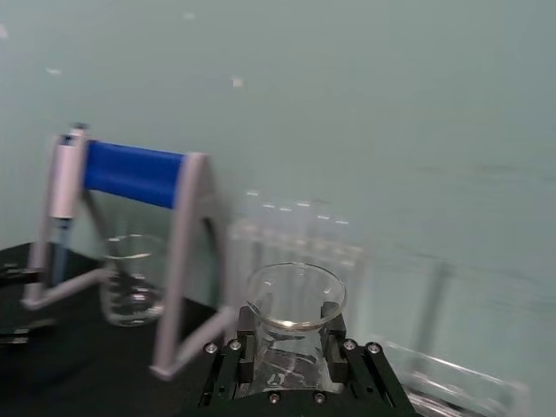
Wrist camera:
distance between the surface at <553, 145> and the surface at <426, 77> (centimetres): 12.9
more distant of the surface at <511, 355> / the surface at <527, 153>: surface at <511, 355>
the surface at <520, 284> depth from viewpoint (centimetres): 35.4
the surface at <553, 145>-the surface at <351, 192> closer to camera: surface at <553, 145>
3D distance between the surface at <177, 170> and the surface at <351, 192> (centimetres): 21.2
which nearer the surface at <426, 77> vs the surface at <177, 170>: surface at <426, 77>
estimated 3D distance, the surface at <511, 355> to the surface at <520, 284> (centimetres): 8.4
